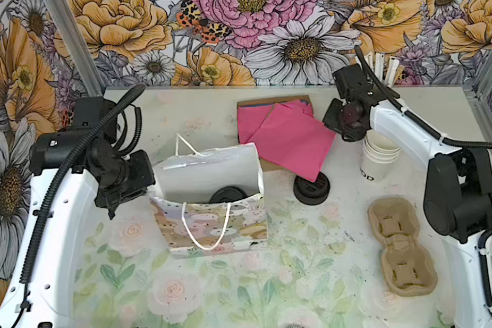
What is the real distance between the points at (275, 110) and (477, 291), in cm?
65.0
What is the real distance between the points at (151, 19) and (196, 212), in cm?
61.1
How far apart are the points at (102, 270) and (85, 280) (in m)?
0.04
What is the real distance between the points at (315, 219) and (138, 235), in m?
0.41
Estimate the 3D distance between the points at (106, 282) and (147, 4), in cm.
67.9
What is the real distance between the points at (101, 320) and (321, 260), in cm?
47.4
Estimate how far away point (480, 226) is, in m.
0.63
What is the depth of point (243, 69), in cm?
122.6
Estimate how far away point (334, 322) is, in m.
0.82
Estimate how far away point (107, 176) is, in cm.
58.4
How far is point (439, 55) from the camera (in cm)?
119.0
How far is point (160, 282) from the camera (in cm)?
86.8
